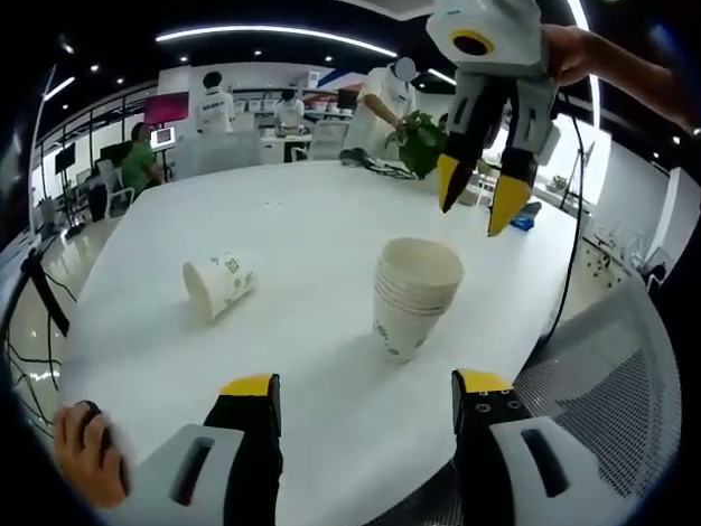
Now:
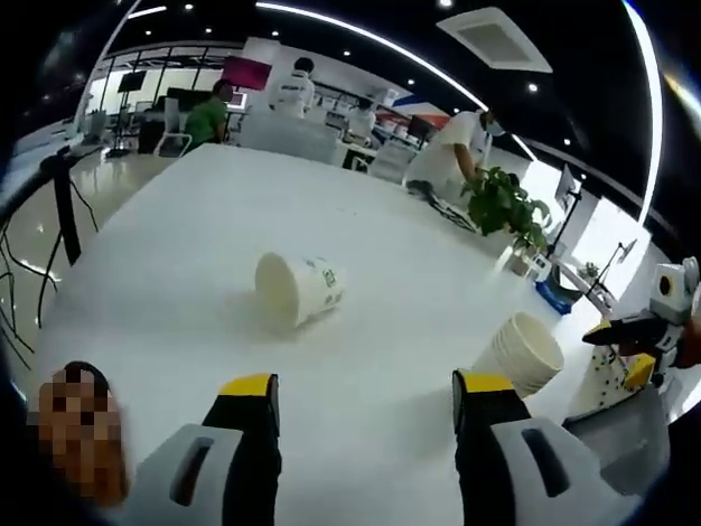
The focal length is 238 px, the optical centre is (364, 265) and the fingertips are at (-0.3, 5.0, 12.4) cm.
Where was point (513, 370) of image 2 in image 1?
[406, 305]
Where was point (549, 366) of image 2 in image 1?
[441, 285]
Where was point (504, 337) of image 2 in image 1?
[382, 278]
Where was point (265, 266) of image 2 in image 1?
[187, 275]
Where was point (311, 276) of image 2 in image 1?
[215, 270]
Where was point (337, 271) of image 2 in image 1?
[243, 258]
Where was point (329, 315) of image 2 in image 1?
[248, 297]
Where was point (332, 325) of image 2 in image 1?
[251, 305]
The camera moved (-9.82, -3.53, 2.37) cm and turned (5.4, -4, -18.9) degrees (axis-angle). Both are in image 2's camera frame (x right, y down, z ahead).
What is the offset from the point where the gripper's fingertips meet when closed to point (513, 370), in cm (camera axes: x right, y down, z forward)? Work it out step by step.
In image 1: (406, 305)
Lens distortion: too large to triangulate
Depth: about 15.4 cm
Right of the camera: about 12.4 cm
Down from the camera: about 8.8 cm
Offset = (right, down, depth) - fingertips = (12.4, 8.8, 15.4) - (-0.3, 5.0, 12.4) = (12.7, 3.8, 3.0) cm
Between the fingers? no
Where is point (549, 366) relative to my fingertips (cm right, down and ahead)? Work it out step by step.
In image 1: (441, 285)
Lens distortion: too large to triangulate
Depth: about 13.4 cm
Right of the camera: about 14.9 cm
Down from the camera: about 8.1 cm
Offset = (right, down, depth) - fingertips = (14.9, 8.1, 13.4) - (-0.3, 5.0, 12.4) = (15.2, 3.1, 1.0) cm
Between the fingers? no
